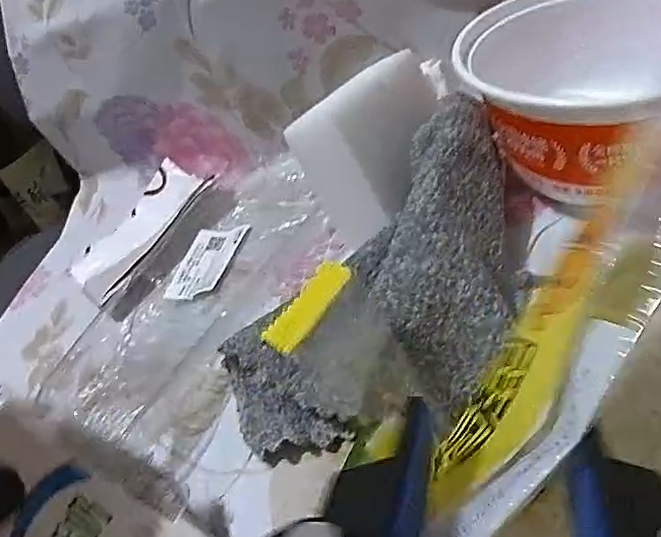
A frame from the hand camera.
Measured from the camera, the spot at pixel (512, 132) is 26.2 cm away.
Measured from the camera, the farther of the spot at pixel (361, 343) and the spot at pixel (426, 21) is the spot at pixel (426, 21).
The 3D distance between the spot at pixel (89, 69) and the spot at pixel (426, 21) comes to 27.0 cm.
